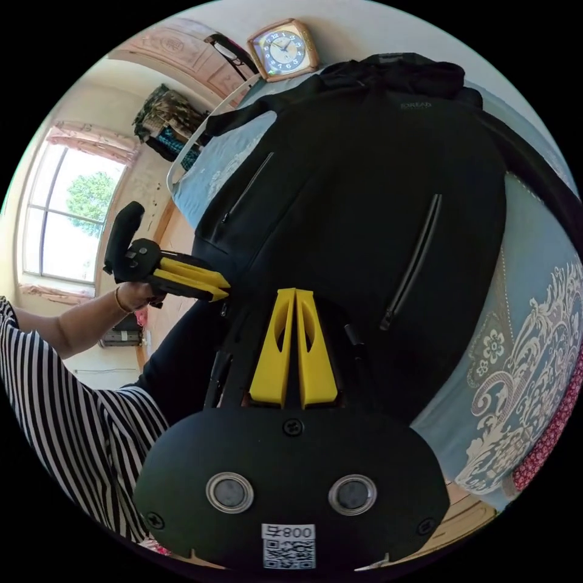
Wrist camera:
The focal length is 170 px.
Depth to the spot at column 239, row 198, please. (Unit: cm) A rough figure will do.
29 cm

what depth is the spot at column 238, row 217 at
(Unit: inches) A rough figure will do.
11 in

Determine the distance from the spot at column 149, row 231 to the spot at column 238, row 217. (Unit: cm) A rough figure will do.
294 cm

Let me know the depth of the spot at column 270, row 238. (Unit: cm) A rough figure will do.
23 cm

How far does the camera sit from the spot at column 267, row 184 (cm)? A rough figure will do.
26 cm

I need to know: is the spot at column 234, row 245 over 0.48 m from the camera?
no

